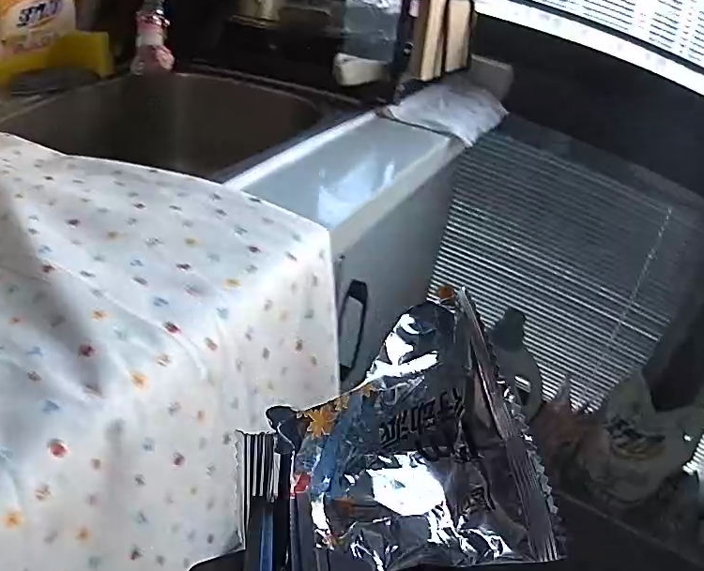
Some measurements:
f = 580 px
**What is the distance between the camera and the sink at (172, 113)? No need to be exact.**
28 in.

